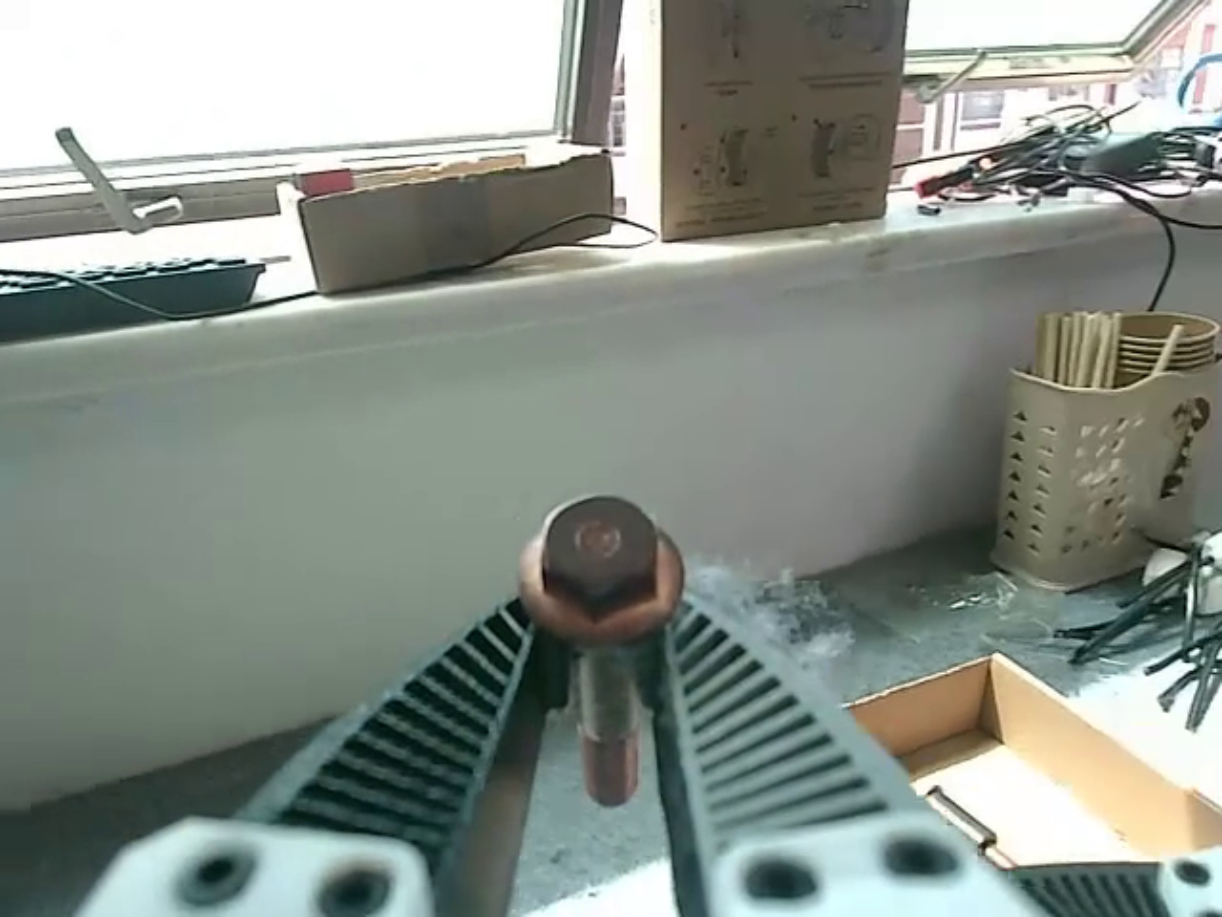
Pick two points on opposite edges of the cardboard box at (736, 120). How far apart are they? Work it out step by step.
Actual size ≈ 18.1 cm
Edges: (627, 120), (896, 120)
Apparent size = 896 - 627 = 269 px
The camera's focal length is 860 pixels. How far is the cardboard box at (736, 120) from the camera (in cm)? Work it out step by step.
Depth = focal length × actual size / apparent size = 860 × 18.1 / 269 = 57.9 cm
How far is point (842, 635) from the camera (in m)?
0.608
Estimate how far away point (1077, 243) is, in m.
0.671
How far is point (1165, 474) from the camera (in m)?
0.620
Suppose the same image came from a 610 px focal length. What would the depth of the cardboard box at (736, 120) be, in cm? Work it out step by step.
Depth = focal length × actual size / apparent size = 610 × 18.1 / 269 = 41.0 cm
